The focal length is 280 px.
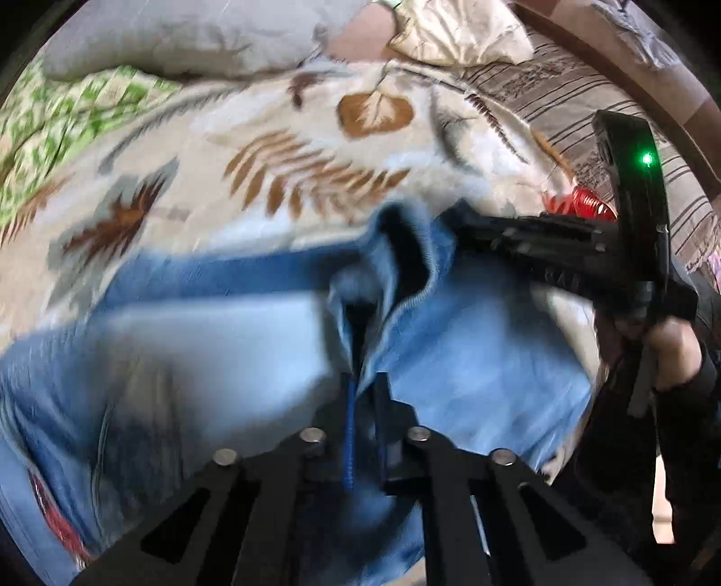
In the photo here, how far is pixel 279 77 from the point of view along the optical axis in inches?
11.16

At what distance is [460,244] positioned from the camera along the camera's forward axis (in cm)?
17.4

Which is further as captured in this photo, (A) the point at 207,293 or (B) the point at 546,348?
(B) the point at 546,348

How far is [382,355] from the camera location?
0.122 m

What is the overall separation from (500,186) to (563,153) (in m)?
0.261

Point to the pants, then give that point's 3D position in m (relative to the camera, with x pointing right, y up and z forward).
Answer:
(225, 352), at (-0.062, -0.020, 0.117)

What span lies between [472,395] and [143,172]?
31.4 centimetres

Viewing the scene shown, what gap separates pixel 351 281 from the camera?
13.2 cm

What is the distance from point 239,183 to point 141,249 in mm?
93

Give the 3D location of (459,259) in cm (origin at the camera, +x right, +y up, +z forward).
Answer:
(6.4, 3.2, 16.7)

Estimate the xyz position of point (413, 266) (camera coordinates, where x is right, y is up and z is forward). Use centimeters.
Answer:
(2.6, 2.1, 13.0)

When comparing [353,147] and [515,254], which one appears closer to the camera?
[515,254]

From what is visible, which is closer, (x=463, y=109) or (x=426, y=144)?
(x=426, y=144)

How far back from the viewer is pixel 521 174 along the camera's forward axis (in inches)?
12.06

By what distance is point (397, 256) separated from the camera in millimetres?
133

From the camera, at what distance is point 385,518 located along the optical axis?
0.092 meters

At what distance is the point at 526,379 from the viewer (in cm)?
14.3

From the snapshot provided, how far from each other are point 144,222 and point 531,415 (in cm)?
29.3
